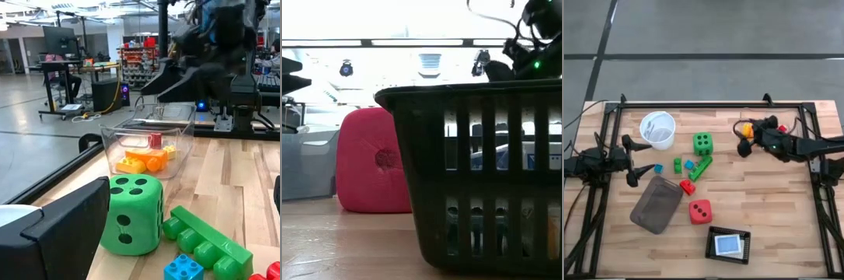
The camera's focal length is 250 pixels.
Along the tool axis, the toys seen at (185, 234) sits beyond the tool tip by 16 cm.
